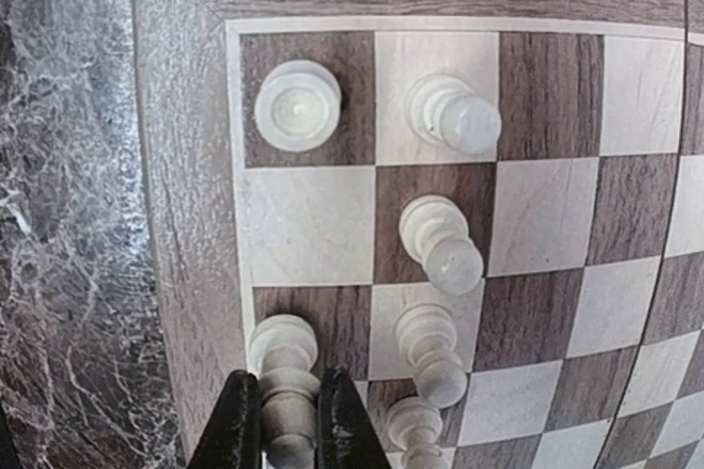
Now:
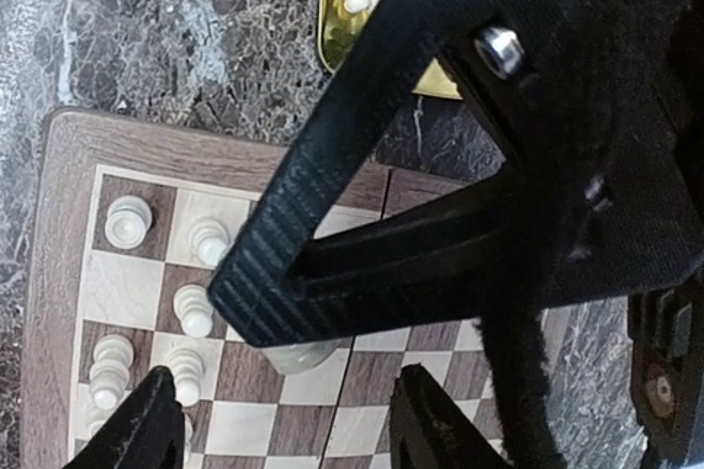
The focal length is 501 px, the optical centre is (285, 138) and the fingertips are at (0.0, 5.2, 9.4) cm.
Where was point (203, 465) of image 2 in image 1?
[454, 460]
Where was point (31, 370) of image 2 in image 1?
[184, 374]
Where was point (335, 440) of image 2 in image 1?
[633, 393]
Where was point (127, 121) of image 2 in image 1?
out of view
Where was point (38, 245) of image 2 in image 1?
[156, 180]
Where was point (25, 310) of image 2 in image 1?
[160, 286]
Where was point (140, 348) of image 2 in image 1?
[352, 317]
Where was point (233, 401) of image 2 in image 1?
[501, 368]
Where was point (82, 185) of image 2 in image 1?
[207, 63]
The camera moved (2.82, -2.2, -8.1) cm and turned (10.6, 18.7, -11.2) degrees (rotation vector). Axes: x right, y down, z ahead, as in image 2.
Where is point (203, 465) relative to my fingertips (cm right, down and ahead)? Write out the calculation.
In image 1: (454, 460)
Lens distortion: large, but it has little effect on this depth
Corrected for the turn = (454, 460) rotated by (-10.6, -18.7, 11.2) degrees = (216, 609)
Disparity in y = 609 - 465 = 144 px
Pixels from centre = 609 - 138 = 471 px
Depth = (focal length * move down - pixels from centre * move ahead) / disparity = (501 * (-2.2) - 471 * (-8.1)) / 144 = (-1102.2 - (-3815.1)) / 144 = 2712.9 / 144 = 18.8 cm
Right of the camera ~ -3.7 cm
Down from the camera ~ 14.5 cm
From the fingertips = (right, down, depth) - fingertips = (-3.7, 14.5, 18.8) - (0.0, 5.2, 9.4) = (-3.7, 9.3, 9.4) cm
Would closing now pinch that exact spot? no
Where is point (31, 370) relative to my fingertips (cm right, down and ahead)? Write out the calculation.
In image 1: (184, 374)
Lens distortion: too large to triangulate
Depth by eye ~ 17.7 cm
Right of the camera ~ -10.7 cm
Down from the camera ~ 9.8 cm
From the fingertips = (right, down, depth) - fingertips = (-10.7, 9.8, 17.7) - (0.0, 5.2, 9.4) = (-10.7, 4.6, 8.3) cm
Would closing now pinch that exact spot? no
